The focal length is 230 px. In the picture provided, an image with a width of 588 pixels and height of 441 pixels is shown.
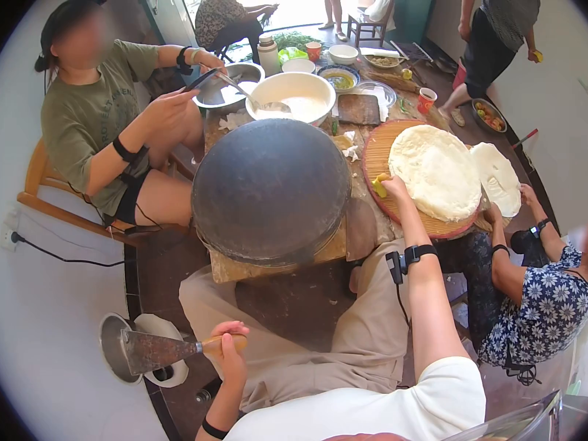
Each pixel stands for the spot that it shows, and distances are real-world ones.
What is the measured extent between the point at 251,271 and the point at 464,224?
626 mm

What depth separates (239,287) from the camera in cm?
97.6

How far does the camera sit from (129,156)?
41.5 cm

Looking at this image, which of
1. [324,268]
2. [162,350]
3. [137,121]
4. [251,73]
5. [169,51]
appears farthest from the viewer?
[324,268]

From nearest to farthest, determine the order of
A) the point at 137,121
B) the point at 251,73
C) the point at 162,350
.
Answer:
the point at 162,350 → the point at 137,121 → the point at 251,73

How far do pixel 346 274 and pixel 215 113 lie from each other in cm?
85.8

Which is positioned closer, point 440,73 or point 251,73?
point 251,73

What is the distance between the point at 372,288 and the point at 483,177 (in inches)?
26.76

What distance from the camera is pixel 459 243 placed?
59.0 centimetres

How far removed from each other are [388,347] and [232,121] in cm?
82.3

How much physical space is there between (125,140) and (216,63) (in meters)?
0.41

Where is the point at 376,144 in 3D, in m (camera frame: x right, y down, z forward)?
(0.259, -0.238, 0.654)

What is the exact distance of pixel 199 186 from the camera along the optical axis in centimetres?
50.2

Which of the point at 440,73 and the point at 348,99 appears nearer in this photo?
the point at 348,99

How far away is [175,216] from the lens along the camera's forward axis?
0.69 metres

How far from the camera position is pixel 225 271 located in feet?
1.87

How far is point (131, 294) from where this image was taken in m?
0.85

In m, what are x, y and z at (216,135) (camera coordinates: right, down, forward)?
(-0.279, -0.301, 0.740)

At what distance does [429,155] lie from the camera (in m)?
0.60

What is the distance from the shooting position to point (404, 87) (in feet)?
2.35

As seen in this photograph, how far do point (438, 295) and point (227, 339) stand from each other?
333mm

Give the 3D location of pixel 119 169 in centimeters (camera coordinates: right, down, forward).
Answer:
(-39.3, -11.1, 38.7)

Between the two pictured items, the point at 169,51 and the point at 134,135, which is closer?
the point at 134,135
